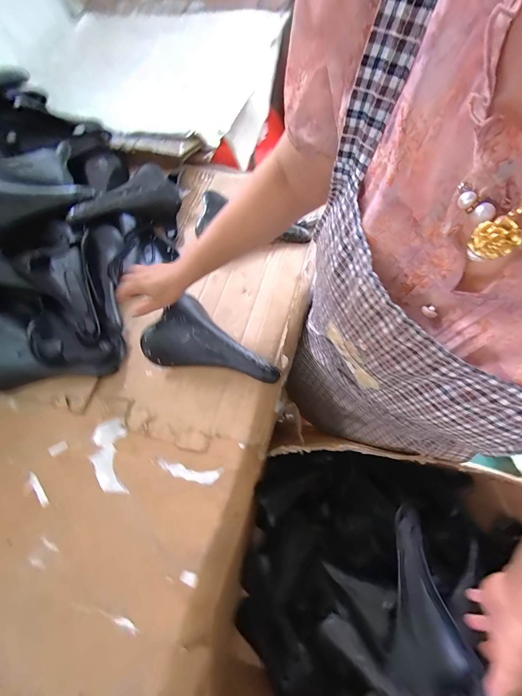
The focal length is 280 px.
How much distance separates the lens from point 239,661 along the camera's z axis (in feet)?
2.71

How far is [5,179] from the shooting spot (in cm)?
56.9

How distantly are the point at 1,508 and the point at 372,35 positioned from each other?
0.73 meters

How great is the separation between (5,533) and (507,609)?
2.347 feet

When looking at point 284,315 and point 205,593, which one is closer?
point 205,593

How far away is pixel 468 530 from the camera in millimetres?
751

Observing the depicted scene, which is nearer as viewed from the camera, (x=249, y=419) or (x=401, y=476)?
(x=249, y=419)

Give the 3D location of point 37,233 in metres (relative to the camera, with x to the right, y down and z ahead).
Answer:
(-0.540, -0.277, 0.666)

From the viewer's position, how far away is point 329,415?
0.69 m

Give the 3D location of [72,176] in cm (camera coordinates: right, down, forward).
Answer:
(-44.7, -40.6, 65.2)

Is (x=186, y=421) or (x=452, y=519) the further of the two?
(x=452, y=519)

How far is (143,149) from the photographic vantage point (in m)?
0.74

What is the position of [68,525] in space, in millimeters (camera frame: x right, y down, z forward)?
(-313, 289, 447)

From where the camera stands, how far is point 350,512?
2.830 ft

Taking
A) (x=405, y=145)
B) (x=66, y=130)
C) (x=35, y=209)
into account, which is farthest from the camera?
(x=66, y=130)

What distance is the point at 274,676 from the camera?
2.495 ft

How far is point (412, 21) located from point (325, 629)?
1.17 meters

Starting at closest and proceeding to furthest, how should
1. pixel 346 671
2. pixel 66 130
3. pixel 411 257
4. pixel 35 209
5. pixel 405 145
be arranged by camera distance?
pixel 405 145 → pixel 411 257 → pixel 35 209 → pixel 66 130 → pixel 346 671

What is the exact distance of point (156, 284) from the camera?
0.43 meters

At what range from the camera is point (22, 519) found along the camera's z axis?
1.491ft

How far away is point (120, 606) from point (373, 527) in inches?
28.04

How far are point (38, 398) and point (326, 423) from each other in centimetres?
63.4

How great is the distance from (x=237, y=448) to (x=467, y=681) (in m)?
0.45
